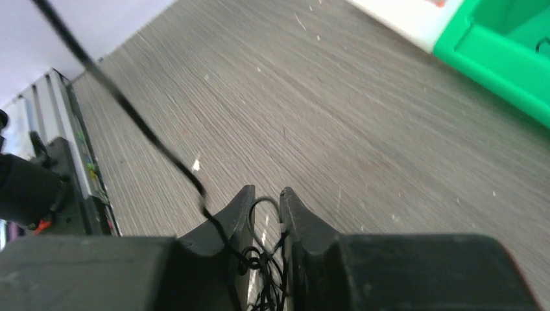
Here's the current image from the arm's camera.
Pick the farther one: point x=222, y=101 or point x=515, y=57. Tell me briefly.
Answer:
point x=222, y=101
Relative to the camera, is point x=412, y=218 nearer than point x=89, y=289? (yes/no)
Answer:
no
Point x=59, y=67 is further than point x=35, y=158 by how much? (Unit: inches) Tell me briefly.
Answer:
By about 6.0 in.
